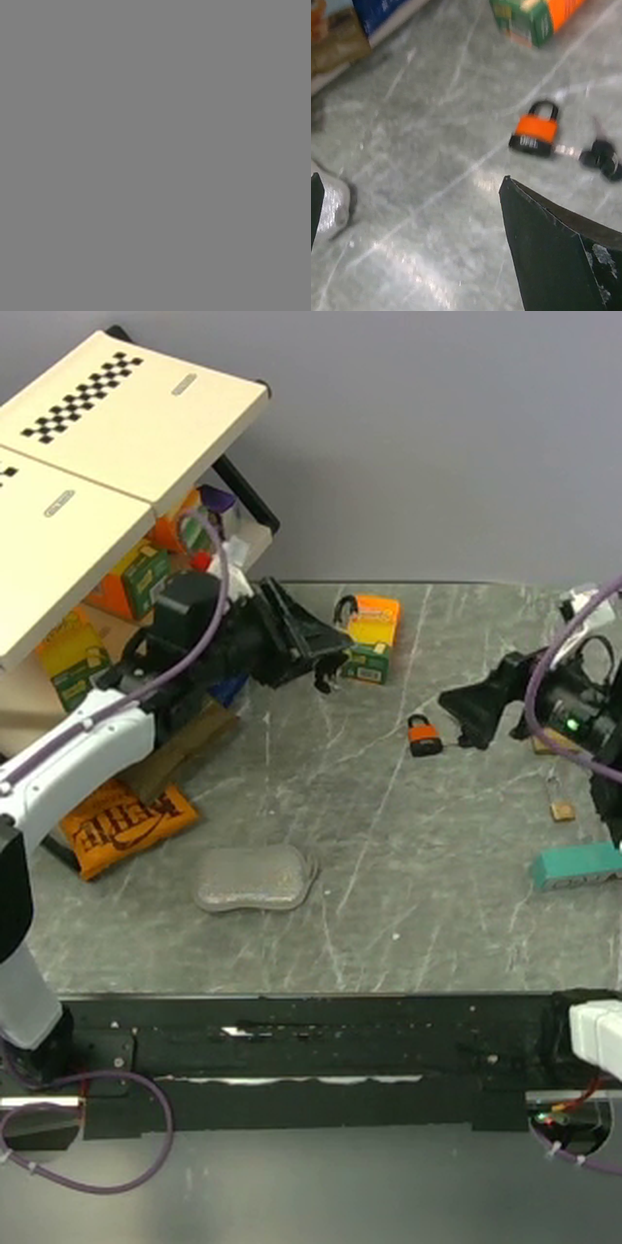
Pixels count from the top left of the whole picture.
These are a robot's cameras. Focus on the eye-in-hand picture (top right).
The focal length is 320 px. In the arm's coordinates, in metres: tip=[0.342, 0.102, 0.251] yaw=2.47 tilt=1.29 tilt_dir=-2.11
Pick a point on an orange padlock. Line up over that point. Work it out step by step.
Orange padlock: pixel (535, 135)
Spot straight below the gripper: (511, 236)
Offset right in the picture: about 0.043 m
Offset up in the picture: about 0.105 m
Picture right, in the arm's axes = (cos(yaw), sin(yaw)) = (cos(2.47), sin(2.47)) = (-0.783, 0.622)
Picture up, in the arm's axes = (-sin(yaw), cos(yaw)) = (-0.622, -0.783)
Move = offset right * picture right + offset up * picture up = 0.043 * (-0.783, 0.622) + 0.105 * (-0.622, -0.783) = (-0.099, -0.055) m
Target = tip + move = (0.342, 0.102) + (-0.099, -0.055) = (0.243, 0.047) m
Length of the move = sqrt((-0.099)^2 + (-0.055)^2) = 0.113 m
Lined up before the move (within 0.02 m)? 0.113 >= 0.02, so no
